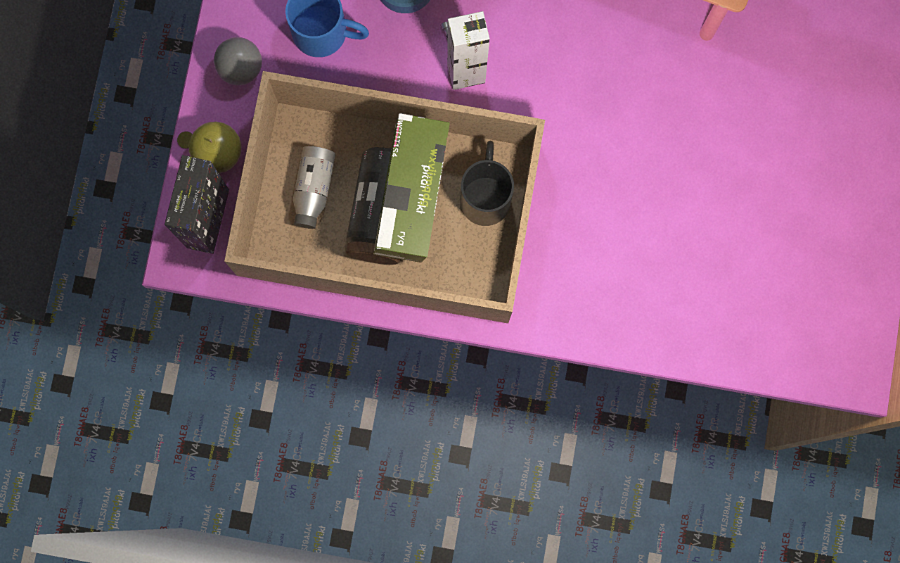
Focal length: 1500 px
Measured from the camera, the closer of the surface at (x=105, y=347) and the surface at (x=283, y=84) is the surface at (x=283, y=84).
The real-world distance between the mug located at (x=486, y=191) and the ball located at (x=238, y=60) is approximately 38 centimeters.
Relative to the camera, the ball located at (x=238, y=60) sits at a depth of 205 centimeters.
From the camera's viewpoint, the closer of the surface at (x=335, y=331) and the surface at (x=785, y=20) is the surface at (x=785, y=20).
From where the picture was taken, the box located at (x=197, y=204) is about 191 centimeters away.
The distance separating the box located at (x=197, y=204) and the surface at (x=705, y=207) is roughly 70 centimeters.
